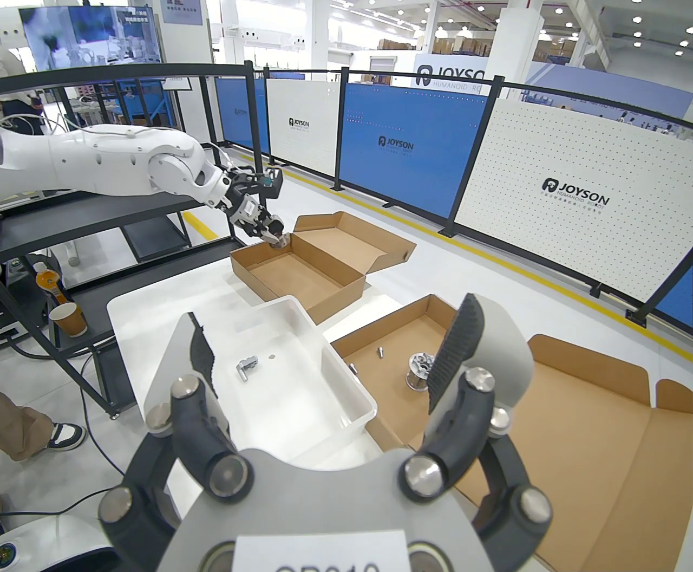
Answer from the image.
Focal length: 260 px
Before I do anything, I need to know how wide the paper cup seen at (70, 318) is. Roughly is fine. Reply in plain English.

I'd estimate 0.08 m.

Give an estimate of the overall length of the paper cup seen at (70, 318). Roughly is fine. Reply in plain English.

That's around 0.11 m.

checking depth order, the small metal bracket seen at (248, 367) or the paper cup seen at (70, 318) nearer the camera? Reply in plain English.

The small metal bracket, by the look of it.

